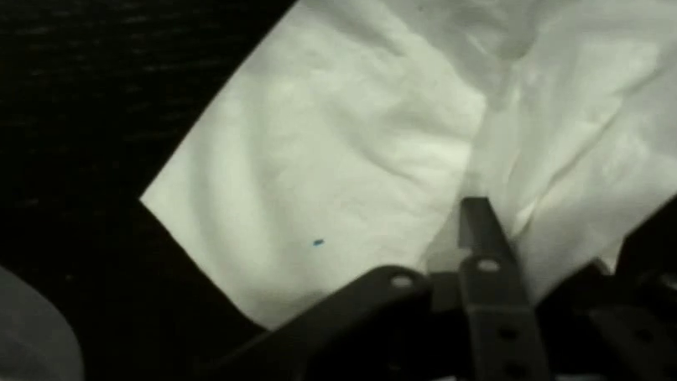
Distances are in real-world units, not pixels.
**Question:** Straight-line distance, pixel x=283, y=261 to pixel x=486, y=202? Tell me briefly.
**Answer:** About 5.7 centimetres apart.

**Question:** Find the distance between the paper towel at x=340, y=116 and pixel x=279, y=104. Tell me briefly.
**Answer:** Just about 1.6 centimetres.

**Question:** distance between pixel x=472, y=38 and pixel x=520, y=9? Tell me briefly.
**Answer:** The distance is about 1.3 centimetres.

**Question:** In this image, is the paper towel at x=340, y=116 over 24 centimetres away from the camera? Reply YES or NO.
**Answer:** NO.

